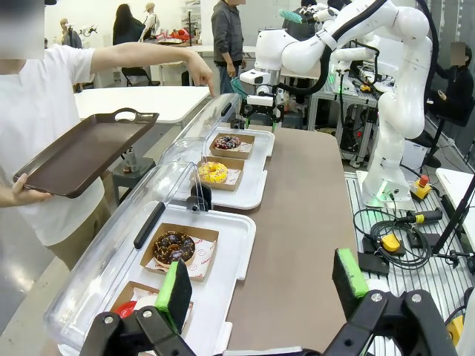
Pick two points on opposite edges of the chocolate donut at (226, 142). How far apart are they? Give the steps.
True span ~ 9.2 cm
Opposite edges: (214, 142), (240, 142)
Span in the image = 240 - 214 = 26 px
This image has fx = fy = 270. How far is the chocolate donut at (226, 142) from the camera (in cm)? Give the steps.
Depth = focal length * true span / span in the image = 270 * 9.2 / 26 = 95.5 cm
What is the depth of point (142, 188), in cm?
50.4
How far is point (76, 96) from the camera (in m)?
1.740
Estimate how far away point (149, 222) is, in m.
0.383
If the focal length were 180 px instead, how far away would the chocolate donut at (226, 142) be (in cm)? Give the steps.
Depth = focal length * true span / span in the image = 180 * 9.2 / 26 = 63.7 cm
